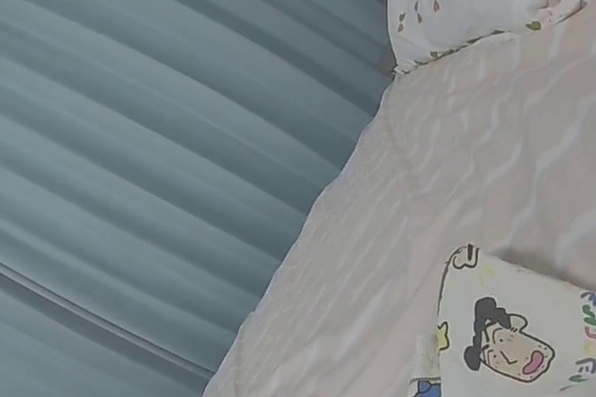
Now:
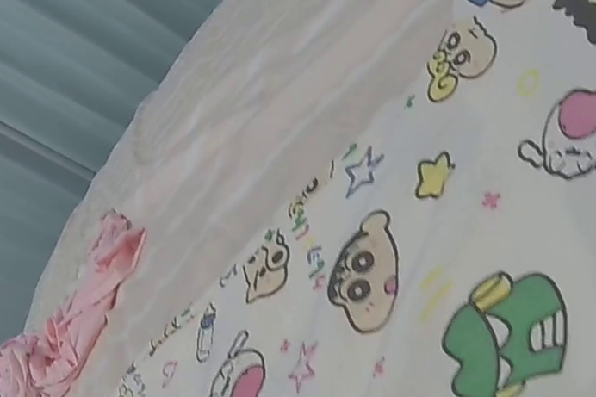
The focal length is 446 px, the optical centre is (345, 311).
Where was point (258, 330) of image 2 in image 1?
out of view
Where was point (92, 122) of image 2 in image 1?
[206, 329]
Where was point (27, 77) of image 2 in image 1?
[144, 294]
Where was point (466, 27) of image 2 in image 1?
out of view
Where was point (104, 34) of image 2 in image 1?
[207, 256]
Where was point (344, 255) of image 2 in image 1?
out of view
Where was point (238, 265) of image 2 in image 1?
out of view
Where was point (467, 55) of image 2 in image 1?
out of view
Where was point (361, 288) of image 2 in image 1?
out of view
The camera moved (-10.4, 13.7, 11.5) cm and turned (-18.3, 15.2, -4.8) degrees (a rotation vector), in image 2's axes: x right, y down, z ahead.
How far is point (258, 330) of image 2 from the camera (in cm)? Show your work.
In image 1: out of view, so can't triangulate
Depth ≈ 24.7 cm
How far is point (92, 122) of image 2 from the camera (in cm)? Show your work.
In image 1: (206, 329)
Lens distortion: too large to triangulate
Depth ≈ 130.2 cm
